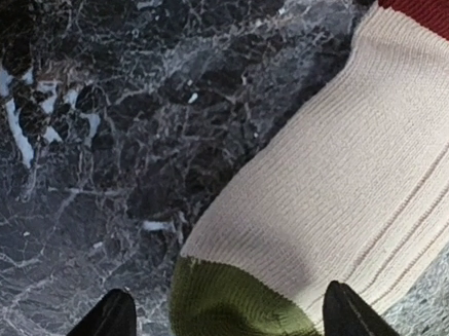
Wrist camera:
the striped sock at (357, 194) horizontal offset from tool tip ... 4.2 cm to the right.
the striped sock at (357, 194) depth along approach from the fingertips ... 2.7 cm.
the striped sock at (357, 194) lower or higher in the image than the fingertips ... Higher.
